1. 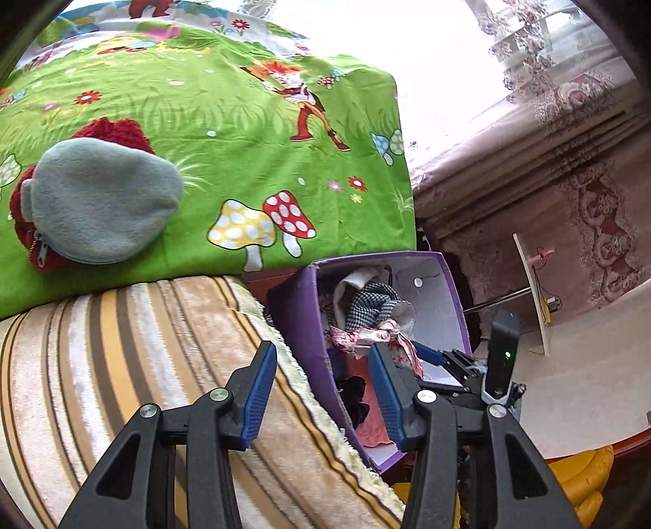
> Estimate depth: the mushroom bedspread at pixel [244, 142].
24.5 cm
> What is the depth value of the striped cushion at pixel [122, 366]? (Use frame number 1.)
8.7 cm
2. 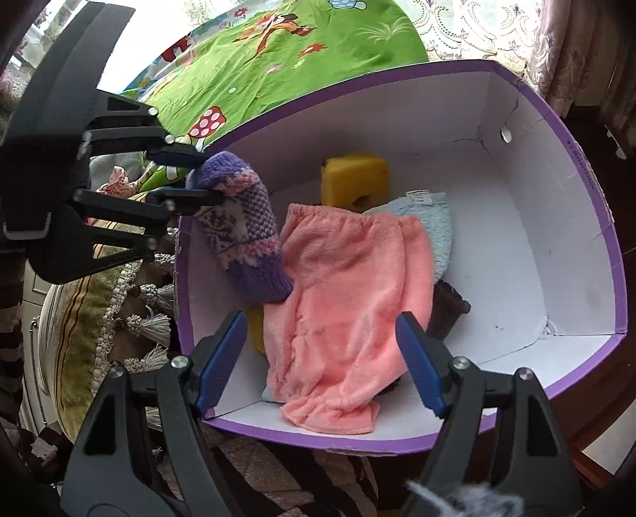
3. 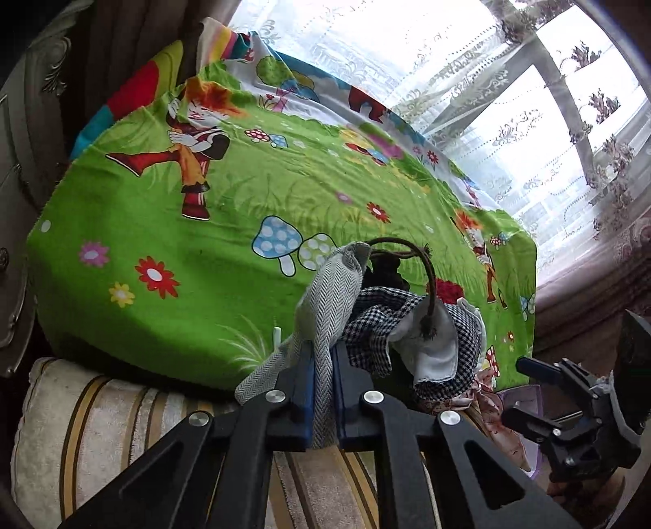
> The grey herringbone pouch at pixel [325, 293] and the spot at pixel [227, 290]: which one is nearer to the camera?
the grey herringbone pouch at pixel [325, 293]
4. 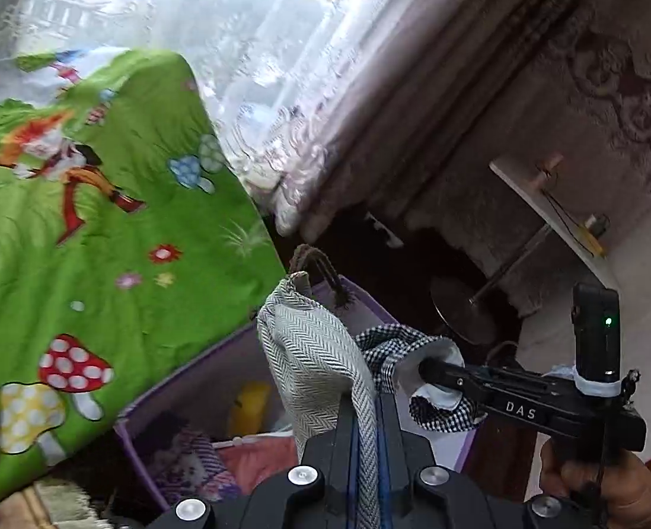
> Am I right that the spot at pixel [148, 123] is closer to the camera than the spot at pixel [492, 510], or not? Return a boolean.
false
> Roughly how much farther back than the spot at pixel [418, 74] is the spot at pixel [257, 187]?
39.9 cm
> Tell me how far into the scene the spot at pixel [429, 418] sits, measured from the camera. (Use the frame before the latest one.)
6.8 cm
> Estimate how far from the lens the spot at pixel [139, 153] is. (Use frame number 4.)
38.1 cm
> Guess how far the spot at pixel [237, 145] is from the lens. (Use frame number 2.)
21.0 cm
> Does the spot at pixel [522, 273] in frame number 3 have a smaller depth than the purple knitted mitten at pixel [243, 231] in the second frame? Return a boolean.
false
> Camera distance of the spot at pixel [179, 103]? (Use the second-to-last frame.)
22.2 cm
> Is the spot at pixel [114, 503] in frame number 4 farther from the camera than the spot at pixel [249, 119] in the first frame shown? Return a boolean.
false
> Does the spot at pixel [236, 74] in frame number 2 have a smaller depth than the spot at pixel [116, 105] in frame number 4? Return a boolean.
true
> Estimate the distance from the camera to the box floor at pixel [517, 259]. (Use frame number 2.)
18.3 cm
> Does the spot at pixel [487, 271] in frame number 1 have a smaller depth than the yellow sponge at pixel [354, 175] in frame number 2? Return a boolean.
false
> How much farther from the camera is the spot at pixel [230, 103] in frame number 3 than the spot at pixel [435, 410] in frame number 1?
23.5 cm
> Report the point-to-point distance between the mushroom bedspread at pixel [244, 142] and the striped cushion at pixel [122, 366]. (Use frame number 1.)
25.3 cm
